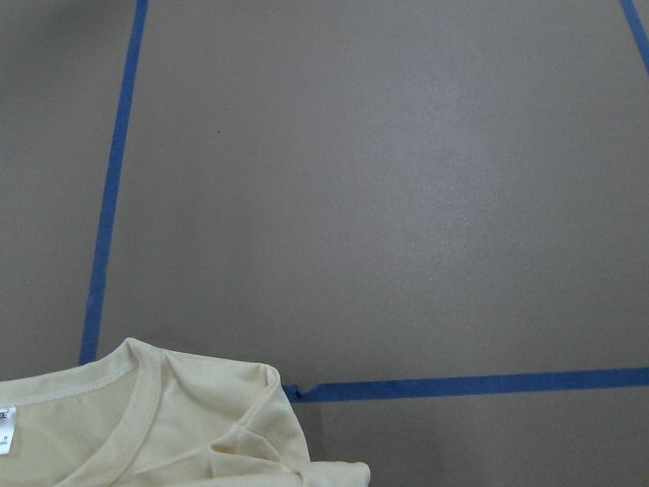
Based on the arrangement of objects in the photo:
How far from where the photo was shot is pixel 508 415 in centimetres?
25.9

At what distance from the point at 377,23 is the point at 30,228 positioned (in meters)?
0.302

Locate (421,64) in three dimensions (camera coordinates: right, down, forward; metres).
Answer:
(0.074, -0.137, 0.361)

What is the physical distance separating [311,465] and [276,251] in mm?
129

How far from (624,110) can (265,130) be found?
10.18 inches

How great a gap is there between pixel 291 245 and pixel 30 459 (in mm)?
190

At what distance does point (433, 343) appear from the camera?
27.6 centimetres

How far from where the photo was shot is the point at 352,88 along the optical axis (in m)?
0.355

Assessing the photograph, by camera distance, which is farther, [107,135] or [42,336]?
[107,135]

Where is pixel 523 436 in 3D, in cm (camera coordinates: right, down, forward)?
(10.7, 10.6, 25.4)

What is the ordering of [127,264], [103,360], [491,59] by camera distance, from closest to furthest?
[103,360] < [127,264] < [491,59]

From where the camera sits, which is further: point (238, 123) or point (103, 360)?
point (238, 123)

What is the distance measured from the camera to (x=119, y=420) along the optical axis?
0.867 feet

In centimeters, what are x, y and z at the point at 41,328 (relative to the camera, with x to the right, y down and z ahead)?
(-17.7, 5.3, 29.0)

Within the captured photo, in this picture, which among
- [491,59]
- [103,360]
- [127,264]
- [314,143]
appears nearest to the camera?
[103,360]

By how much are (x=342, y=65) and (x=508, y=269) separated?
198mm

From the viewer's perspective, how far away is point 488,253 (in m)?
0.297

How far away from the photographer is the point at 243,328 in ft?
0.935

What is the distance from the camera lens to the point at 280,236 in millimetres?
309

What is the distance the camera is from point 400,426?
0.851 ft

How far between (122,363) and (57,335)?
4.8 cm

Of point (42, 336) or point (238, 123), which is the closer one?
point (42, 336)

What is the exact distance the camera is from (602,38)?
362mm
